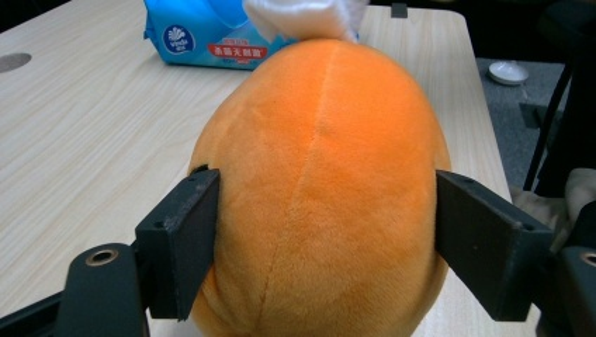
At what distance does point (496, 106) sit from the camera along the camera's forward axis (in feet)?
4.311

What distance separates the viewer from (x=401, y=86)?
0.295 feet

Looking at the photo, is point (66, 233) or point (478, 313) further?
point (66, 233)

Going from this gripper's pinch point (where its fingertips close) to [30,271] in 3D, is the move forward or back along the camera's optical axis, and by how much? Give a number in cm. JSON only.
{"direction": "forward", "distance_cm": 6.3}

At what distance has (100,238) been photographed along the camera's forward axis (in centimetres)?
19.0

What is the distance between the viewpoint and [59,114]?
0.280 metres

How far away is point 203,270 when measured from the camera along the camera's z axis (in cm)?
7.5

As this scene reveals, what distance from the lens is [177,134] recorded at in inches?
10.04

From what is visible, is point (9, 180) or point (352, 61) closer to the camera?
point (352, 61)

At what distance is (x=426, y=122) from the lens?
91 millimetres

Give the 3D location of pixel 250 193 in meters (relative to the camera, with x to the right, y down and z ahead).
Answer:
(-0.011, 0.006, 0.074)

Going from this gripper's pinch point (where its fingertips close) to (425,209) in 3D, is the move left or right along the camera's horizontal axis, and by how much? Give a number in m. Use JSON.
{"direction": "right", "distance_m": 0.023}

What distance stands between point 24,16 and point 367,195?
6.698 feet

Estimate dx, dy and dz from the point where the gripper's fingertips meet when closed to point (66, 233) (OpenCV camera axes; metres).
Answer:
(-0.157, 0.034, 0.079)

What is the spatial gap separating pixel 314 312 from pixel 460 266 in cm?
4.0

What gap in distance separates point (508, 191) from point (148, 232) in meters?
0.222

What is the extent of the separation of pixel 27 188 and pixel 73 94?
0.123 metres

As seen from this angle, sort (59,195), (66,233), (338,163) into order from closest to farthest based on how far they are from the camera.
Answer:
(338,163), (66,233), (59,195)

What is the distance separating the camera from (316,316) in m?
0.067

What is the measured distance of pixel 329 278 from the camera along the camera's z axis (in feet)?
0.219

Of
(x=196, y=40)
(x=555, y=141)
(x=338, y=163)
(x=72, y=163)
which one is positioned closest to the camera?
(x=338, y=163)

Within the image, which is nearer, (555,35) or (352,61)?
(352,61)

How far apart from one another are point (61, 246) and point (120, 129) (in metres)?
0.111

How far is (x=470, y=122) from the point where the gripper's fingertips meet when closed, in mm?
199

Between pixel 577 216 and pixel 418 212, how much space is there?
0.294 meters

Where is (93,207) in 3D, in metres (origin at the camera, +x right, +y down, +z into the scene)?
(-0.139, 0.026, 0.206)

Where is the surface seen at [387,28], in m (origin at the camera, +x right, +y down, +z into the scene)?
(0.111, -0.174, 0.378)
